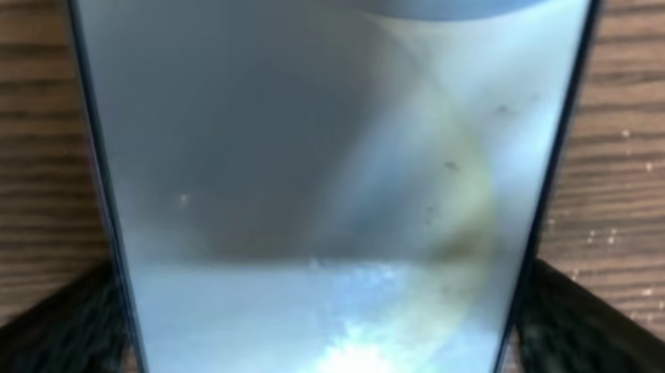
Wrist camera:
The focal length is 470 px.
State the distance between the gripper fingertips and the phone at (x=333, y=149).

~3.6 cm

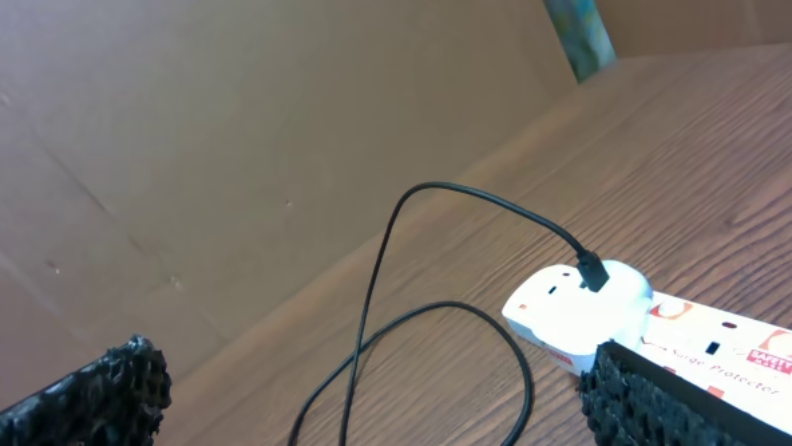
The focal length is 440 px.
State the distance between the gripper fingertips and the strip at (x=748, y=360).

~22.0 cm

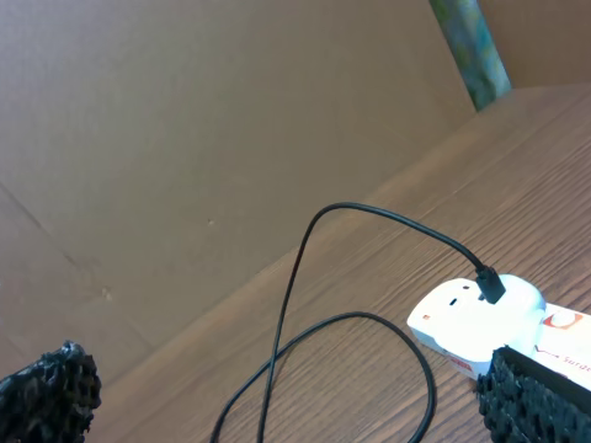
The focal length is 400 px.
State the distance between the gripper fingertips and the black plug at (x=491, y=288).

~20.5 cm

